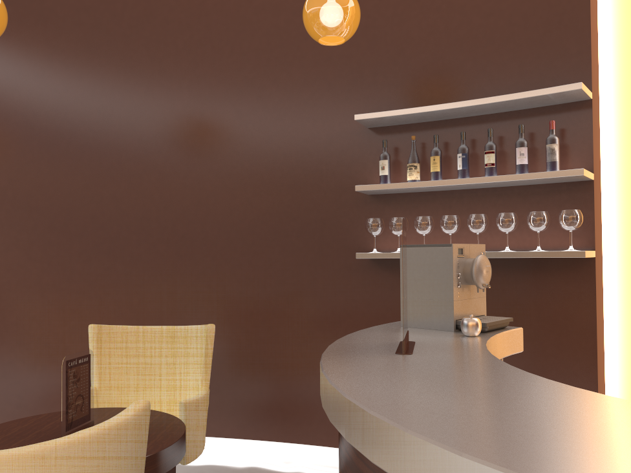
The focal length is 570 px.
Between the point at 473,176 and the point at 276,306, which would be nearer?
the point at 473,176

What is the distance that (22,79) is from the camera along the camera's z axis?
4360 mm

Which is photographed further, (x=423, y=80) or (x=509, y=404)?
(x=423, y=80)

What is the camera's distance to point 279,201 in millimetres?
4024

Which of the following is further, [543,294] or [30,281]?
[30,281]

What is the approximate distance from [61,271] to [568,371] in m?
3.53

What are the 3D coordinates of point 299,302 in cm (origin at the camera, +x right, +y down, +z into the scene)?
(-11, 45, 396)

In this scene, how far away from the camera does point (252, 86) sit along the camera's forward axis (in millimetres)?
4104

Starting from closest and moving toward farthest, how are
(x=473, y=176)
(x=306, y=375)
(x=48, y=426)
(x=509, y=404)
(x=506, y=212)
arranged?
(x=509, y=404), (x=48, y=426), (x=506, y=212), (x=473, y=176), (x=306, y=375)

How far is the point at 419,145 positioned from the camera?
144 inches

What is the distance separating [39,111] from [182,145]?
45.5 inches

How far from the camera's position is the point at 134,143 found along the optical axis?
14.0 ft

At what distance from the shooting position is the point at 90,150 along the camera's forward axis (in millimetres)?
4305

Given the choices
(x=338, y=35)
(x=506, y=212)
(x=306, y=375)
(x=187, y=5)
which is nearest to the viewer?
(x=338, y=35)

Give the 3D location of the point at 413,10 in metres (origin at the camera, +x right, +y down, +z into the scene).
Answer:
(0.63, -1.46, 3.71)

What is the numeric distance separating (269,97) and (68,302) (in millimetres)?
2124

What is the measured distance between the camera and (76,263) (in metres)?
4.29

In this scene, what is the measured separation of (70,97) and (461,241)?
306 cm

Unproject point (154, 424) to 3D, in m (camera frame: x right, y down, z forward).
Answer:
(-0.69, 0.81, 2.45)

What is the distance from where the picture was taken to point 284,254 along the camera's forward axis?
4.00m

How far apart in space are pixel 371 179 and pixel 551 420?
2.86 meters

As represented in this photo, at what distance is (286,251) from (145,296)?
113cm

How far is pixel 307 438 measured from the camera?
12.8ft
